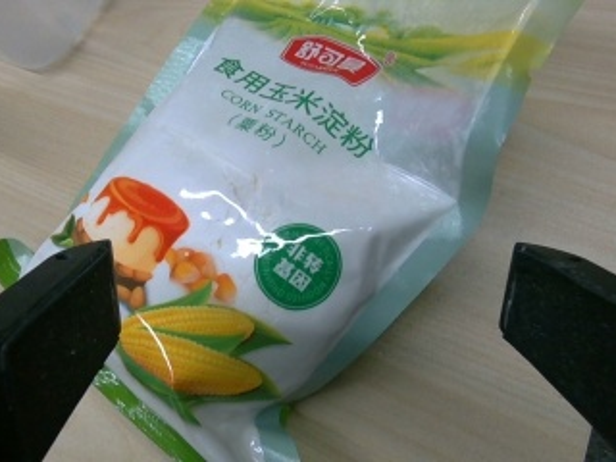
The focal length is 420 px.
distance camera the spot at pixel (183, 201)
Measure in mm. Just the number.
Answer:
131
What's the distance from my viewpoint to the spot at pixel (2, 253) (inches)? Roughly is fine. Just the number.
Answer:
6
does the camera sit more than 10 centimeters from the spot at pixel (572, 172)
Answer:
yep
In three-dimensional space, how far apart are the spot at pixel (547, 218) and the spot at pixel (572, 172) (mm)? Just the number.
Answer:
22
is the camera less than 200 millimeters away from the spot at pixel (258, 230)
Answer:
yep
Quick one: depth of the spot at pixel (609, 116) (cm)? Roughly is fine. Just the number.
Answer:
17
